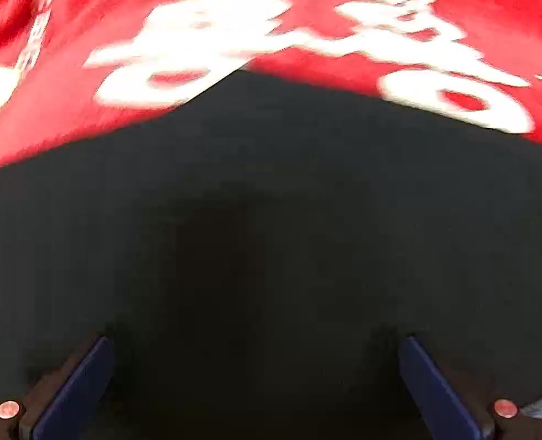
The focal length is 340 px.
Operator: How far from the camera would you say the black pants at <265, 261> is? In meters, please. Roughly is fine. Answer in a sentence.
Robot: It's 0.13 m away.
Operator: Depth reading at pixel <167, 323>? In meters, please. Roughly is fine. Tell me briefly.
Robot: Maybe 0.12 m.
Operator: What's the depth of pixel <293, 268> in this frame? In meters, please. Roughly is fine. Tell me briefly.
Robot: Close to 0.13 m.
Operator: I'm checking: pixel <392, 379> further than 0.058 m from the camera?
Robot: Yes
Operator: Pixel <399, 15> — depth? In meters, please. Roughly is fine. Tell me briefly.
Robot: Close to 0.28 m.
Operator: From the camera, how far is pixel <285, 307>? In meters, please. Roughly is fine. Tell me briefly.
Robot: Roughly 0.12 m.
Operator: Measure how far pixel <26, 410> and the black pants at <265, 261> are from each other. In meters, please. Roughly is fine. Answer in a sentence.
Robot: I get 0.10 m.
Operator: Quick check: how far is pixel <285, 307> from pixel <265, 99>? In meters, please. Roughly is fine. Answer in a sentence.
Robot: They're about 0.10 m apart.
